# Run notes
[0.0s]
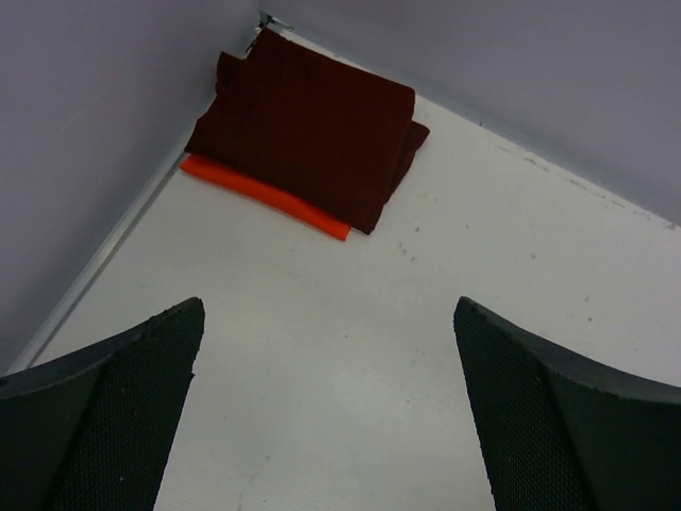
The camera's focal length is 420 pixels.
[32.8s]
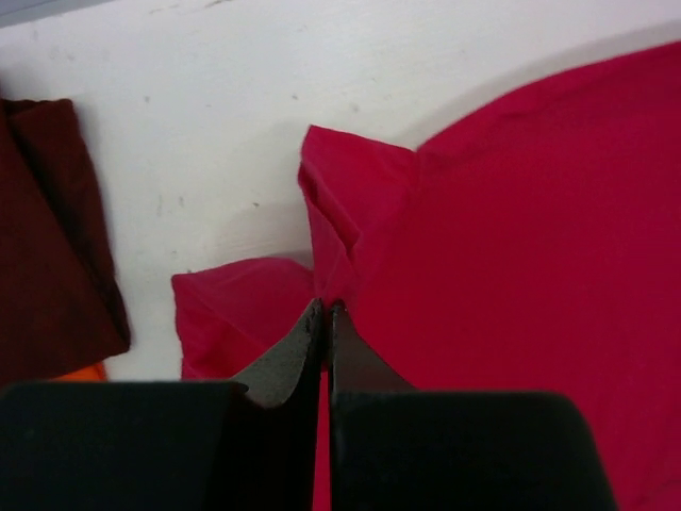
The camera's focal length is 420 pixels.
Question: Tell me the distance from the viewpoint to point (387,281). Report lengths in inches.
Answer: 11.0 inches

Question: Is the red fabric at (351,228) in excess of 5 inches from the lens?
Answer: Yes

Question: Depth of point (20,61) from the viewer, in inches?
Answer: 11.5 inches

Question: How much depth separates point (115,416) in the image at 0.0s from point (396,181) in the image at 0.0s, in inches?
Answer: 18.2 inches

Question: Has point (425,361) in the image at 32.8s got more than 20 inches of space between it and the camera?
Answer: No

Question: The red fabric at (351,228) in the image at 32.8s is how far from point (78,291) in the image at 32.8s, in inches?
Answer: 7.6 inches

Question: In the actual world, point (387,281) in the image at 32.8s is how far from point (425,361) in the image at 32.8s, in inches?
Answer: 2.4 inches

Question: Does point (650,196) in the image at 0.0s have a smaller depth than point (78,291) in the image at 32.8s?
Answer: No

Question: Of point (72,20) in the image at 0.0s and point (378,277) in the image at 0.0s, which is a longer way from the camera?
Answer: Point (378,277) in the image at 0.0s

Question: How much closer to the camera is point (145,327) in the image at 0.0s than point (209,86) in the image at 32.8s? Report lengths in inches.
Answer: 7.1 inches

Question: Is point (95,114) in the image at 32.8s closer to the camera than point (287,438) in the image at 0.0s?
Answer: Yes

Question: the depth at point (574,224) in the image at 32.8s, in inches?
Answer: 11.2 inches

